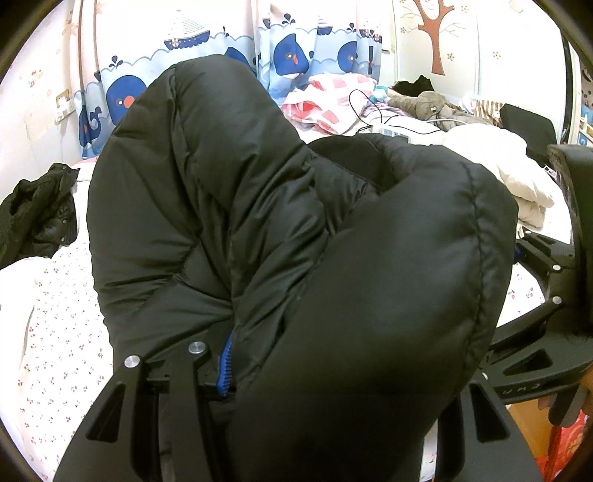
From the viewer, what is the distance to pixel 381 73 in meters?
1.121

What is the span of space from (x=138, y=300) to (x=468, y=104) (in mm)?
1456

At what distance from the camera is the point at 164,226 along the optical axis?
5.97 inches

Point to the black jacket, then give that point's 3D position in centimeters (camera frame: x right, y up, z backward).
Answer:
(259, 222), at (-2.0, 1.4, -11.9)

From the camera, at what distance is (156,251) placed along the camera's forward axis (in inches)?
5.86

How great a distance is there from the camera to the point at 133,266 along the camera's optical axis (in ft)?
0.475

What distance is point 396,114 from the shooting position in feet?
2.482

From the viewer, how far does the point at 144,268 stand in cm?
14.7

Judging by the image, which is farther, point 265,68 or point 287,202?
point 265,68

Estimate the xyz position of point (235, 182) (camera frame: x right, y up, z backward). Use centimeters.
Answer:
(-3.5, 3.8, -12.5)

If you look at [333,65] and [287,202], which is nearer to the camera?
[287,202]

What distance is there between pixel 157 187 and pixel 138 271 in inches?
2.60

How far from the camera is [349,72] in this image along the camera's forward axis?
99.5cm

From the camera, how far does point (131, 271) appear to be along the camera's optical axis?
0.145m

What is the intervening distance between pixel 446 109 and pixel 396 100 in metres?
0.236

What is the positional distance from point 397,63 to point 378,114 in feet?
2.932

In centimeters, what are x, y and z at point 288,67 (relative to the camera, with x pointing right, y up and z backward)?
(-3.5, 80.0, -78.2)

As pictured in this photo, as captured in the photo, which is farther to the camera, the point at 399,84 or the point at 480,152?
the point at 399,84
